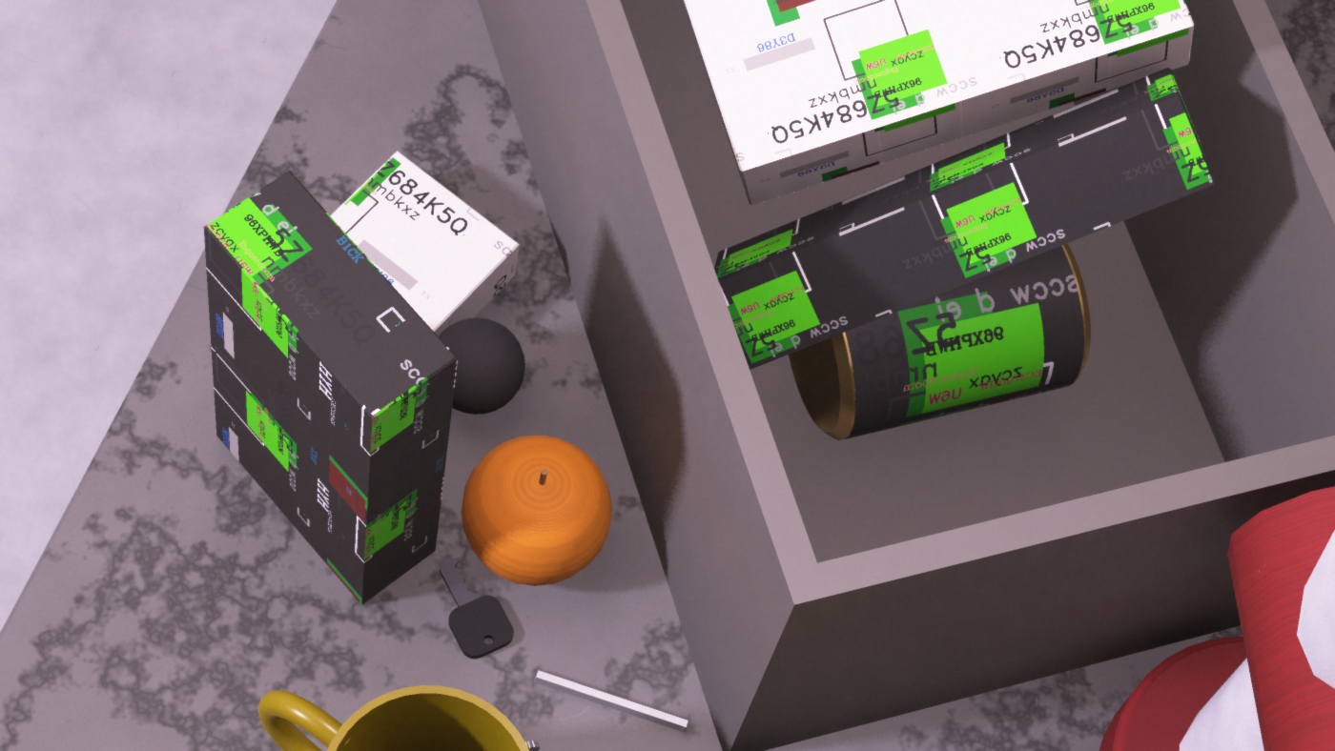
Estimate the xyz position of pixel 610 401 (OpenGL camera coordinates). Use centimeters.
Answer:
(-2.4, -1.1, -115.5)

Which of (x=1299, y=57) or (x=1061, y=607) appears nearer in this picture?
(x=1061, y=607)

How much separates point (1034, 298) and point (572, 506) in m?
0.207

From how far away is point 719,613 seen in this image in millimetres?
1051

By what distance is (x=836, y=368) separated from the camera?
1.105m

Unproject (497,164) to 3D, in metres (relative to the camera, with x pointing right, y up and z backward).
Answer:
(-0.074, 0.092, -1.203)

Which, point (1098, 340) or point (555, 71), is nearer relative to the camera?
point (555, 71)

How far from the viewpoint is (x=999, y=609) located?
102.3 cm

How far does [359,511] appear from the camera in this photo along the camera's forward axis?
1.028m

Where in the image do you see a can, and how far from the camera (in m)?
(953, 351), 1.112 m

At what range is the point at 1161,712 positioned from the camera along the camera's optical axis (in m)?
1.089

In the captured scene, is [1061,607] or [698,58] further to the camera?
[698,58]

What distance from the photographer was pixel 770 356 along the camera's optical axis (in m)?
1.068

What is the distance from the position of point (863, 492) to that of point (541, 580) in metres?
0.148

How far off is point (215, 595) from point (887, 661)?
0.270 metres

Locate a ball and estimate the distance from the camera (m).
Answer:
(483, 364), 1.117 m

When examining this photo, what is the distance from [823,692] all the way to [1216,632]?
0.194m

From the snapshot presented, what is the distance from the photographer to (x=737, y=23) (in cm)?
105.8

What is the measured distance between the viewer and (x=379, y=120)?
47.46 inches
